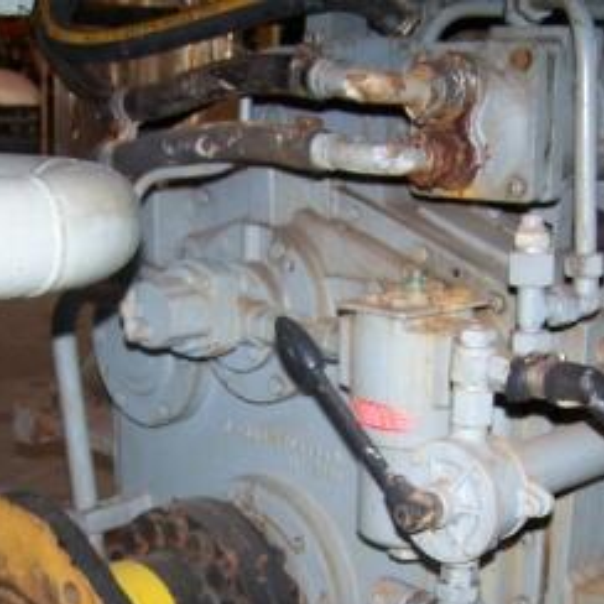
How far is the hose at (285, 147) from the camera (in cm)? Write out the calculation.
Edge pixels: (101, 153), (427, 151)
Actual span: about 30.6 cm
Span in the image = sqrt((427 - 101)^2 + (153 - 151)^2) = 326 px
Focal length: about 1300 px
Depth = focal length * actual span / span in the image = 1300 * 30.6 / 326 = 122.0 cm
